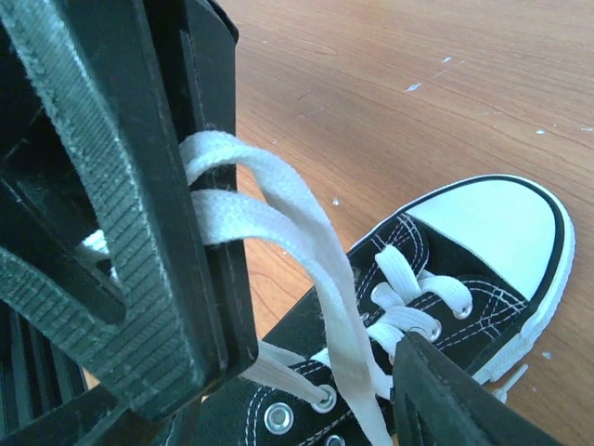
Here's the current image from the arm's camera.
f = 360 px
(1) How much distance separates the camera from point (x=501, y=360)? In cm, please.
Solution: 14.7 centimeters
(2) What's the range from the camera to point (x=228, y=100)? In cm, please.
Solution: 7.8 centimeters
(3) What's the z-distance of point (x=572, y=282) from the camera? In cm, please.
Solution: 17.6 centimeters
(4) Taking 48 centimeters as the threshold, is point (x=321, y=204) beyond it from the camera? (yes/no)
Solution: no
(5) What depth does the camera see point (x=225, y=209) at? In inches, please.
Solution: 2.4 inches
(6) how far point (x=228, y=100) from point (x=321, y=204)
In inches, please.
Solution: 7.1 inches
